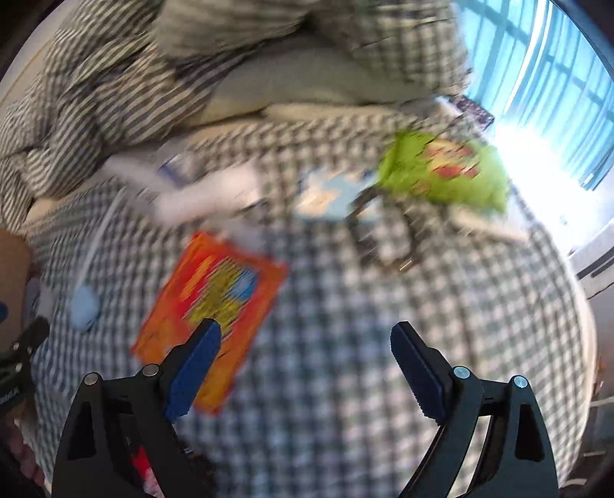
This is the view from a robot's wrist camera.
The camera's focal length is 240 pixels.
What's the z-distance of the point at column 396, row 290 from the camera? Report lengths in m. approx. 0.182 m
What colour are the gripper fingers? Mostly black
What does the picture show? A blurry view past black gripper fingers of packets and other small items scattered on a checkered cloth.
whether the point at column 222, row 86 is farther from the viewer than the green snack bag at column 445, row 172 yes
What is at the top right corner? It is a light blue, translucent curtain with bright light coming through.
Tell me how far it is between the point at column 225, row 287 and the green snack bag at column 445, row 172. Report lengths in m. approx. 0.219 m
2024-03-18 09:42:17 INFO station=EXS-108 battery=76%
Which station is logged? EXS-108
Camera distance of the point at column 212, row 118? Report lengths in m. approx. 0.281 m
